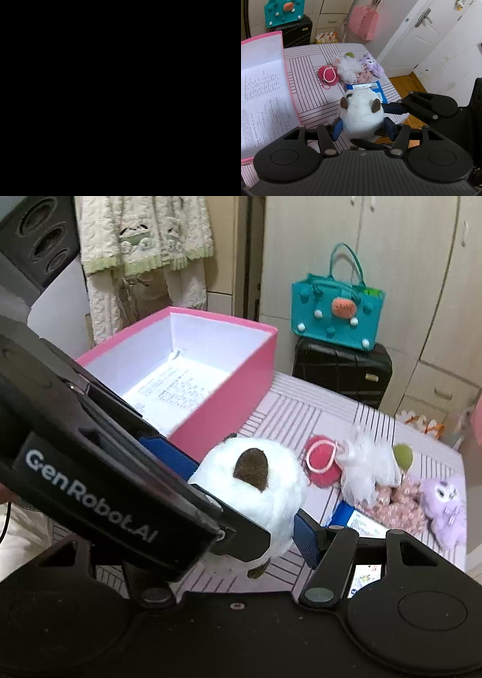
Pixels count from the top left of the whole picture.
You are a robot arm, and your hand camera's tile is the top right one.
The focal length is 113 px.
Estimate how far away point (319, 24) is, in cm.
93.0
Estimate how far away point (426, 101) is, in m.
0.147
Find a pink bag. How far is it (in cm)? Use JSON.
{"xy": [363, 27], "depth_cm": 84.3}
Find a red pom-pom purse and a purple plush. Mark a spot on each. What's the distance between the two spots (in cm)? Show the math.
Red pom-pom purse: at (328, 74), depth ~ 29.6 cm
Purple plush: at (373, 66), depth ~ 39.5 cm
Difference in the image plane ~ 14.1 cm
Depth difference = 39.5 - 29.6 = 9.9 cm
Total distance = sqrt(difference in the image plane**2 + depth difference**2) = sqrt(14.1**2 + 9.9**2) = 17.2 cm
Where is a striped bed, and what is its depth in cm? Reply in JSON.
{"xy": [311, 93], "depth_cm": 27.8}
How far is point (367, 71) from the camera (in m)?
0.379
